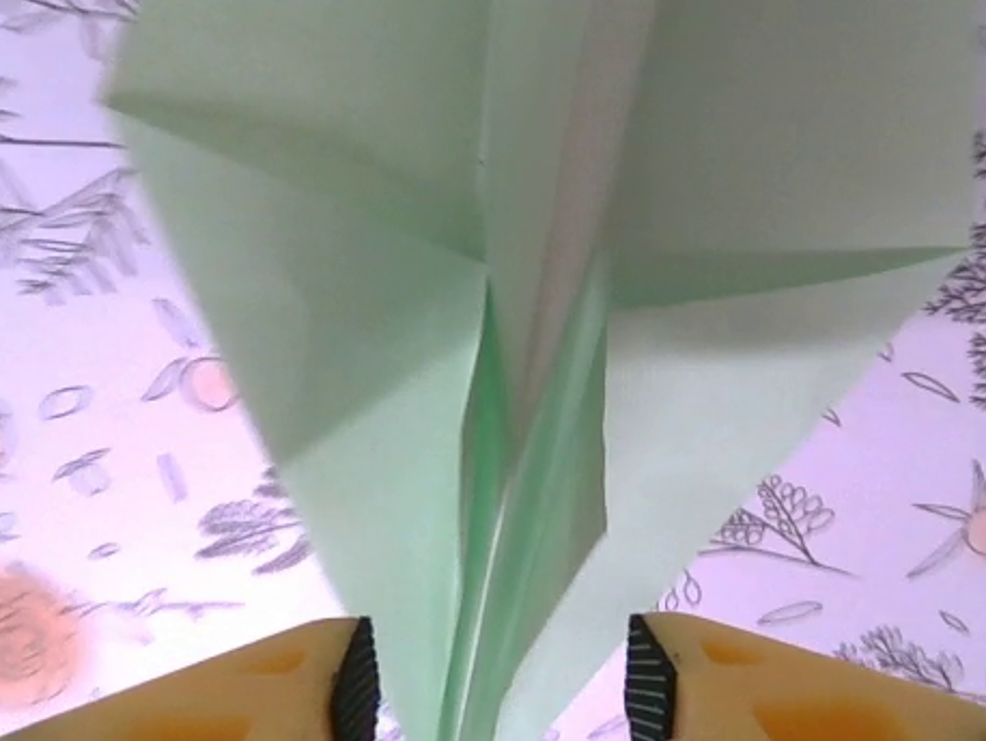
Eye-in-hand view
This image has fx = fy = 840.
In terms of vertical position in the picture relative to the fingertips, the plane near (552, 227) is further up.
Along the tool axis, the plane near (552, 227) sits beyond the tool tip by 5 centimeters.
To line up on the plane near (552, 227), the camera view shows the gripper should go up.
